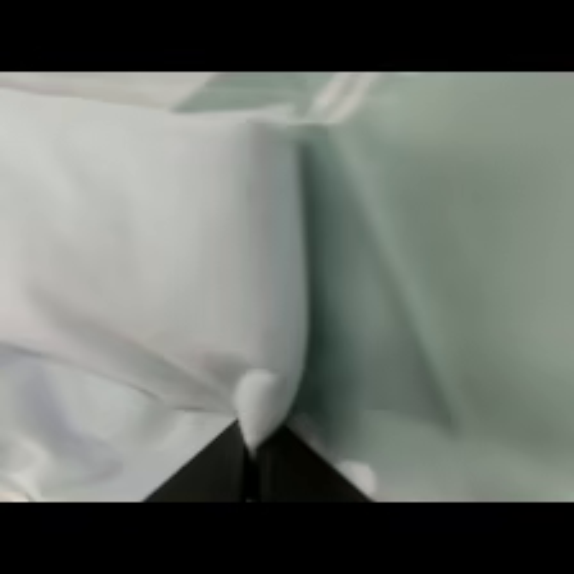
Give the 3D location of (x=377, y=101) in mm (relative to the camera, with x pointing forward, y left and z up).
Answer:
(127, -28, 47)

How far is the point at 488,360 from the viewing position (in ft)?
0.438

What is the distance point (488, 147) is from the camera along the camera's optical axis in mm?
116

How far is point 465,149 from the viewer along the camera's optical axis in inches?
4.68

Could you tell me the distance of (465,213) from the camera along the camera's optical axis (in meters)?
0.124

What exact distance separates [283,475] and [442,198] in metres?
0.074

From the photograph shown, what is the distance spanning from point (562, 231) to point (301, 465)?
0.256 ft

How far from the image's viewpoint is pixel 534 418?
0.131 m

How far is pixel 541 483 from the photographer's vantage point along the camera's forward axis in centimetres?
13.6

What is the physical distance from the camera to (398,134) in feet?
0.416

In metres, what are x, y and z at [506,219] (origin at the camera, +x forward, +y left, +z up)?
(0.119, -0.052, 0.020)

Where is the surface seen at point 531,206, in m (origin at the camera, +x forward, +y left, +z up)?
(0.115, -0.055, 0.022)

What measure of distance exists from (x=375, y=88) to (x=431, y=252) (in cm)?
3.8

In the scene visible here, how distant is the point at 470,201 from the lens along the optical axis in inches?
4.81

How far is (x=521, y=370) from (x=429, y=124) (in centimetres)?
5.7

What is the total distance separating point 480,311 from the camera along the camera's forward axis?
0.428ft

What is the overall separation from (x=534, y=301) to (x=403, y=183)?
37 mm
